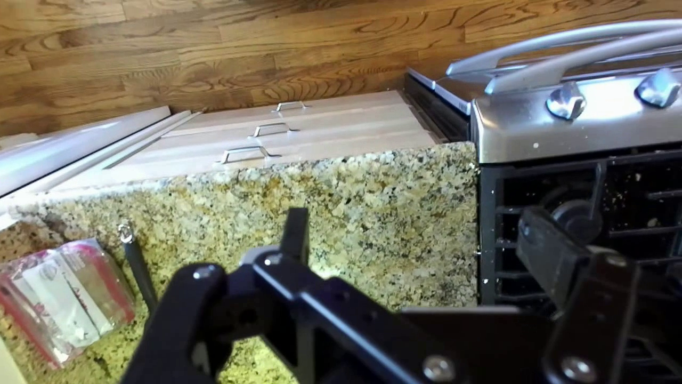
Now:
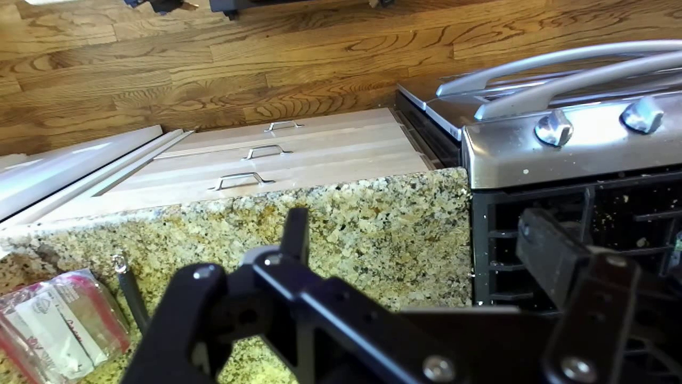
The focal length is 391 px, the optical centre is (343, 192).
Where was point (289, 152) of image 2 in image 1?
[296, 131]
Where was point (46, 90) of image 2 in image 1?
[55, 69]
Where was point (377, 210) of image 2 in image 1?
[383, 184]
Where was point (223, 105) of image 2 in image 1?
[231, 86]
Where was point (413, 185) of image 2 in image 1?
[420, 159]
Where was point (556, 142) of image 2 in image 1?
[568, 115]
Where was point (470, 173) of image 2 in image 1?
[479, 147]
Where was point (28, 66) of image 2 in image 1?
[38, 45]
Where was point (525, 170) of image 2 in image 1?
[535, 144]
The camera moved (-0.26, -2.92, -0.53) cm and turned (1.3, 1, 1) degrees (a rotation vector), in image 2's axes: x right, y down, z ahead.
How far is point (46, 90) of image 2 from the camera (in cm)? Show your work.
In image 1: (55, 69)
Lens distortion: small
Corrected for the turn = (55, 69) rotated by (-1.3, -1, -1) degrees = (44, 82)
Shift in y = 82 - 90 = -8 px, too small to triangulate
Depth ≈ 151.5 cm
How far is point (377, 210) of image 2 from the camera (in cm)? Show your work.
In image 1: (383, 184)
Lens distortion: small
Corrected for the turn = (383, 184) rotated by (-1.3, -1, -1) degrees = (376, 192)
Shift in y = 192 - 210 = -18 px
Pixels from centre = 192 - 192 = 0 px
Depth = (focal length * move down - pixels from centre * move ahead) / shift = (391 * (-2.92) - 0 * (-0.53)) / (-18) = (-1141.72 - 0) / (-18) = -1141.72 / (-18) = 63.4 cm
